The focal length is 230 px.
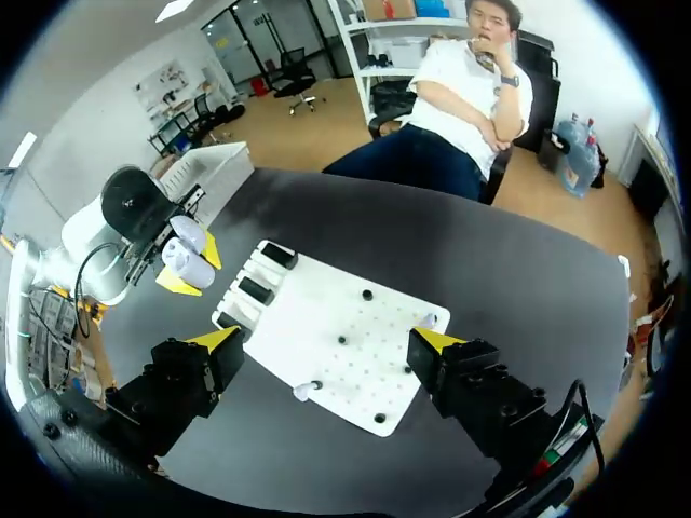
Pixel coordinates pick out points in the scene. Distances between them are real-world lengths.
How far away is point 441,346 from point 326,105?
303.1 cm

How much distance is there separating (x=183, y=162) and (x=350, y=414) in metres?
0.800

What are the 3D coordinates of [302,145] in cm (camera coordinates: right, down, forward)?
(-28.7, -102.1, 201.5)

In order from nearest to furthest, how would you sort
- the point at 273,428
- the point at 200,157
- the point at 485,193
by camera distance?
the point at 273,428
the point at 200,157
the point at 485,193

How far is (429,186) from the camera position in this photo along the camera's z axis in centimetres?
64.1

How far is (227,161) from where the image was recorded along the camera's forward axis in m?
0.433

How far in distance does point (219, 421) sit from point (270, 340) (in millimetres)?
156

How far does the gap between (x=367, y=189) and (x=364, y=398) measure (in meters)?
0.312

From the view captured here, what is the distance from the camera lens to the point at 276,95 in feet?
7.412

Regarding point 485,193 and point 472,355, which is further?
point 485,193

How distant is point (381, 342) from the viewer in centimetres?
23.5

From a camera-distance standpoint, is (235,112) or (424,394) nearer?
(424,394)

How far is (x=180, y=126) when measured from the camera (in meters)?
2.979

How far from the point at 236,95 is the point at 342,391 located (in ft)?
18.134

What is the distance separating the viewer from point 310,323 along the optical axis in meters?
0.269

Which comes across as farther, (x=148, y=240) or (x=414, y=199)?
(x=414, y=199)

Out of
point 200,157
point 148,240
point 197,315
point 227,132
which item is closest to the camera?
point 148,240

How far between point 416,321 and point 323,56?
4.172 metres

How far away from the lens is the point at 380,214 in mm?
337

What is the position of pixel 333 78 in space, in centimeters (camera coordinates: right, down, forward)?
(0.4, -299.5, 311.7)

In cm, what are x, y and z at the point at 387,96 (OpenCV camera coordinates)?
(44.5, -127.5, 152.8)

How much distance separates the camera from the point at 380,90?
1.519 meters

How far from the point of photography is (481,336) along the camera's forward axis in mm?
207
